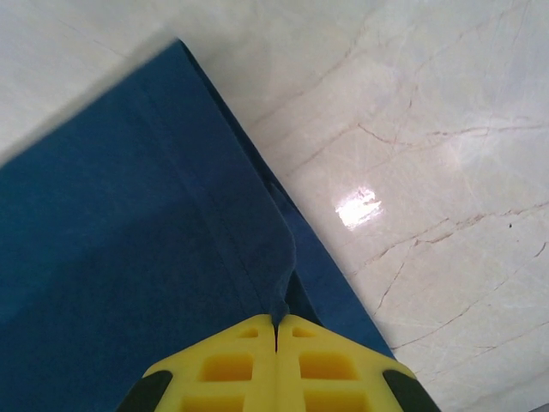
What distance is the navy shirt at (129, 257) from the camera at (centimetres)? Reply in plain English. Measured from the camera, the navy shirt at (129, 257) is 15.6cm away.
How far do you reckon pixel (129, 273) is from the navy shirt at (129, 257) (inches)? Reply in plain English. Straight-line distance, pixel (129, 273) to the navy shirt at (129, 257): 0.3in.
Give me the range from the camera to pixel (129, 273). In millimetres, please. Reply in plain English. Pixel (129, 273) sits 159mm from the camera.
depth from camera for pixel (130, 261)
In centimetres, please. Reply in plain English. Measured from the camera, pixel (130, 261) is 15.7cm away.
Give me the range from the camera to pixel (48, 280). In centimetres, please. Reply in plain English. The depth of pixel (48, 280) is 15.5cm.
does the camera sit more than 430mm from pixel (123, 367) No
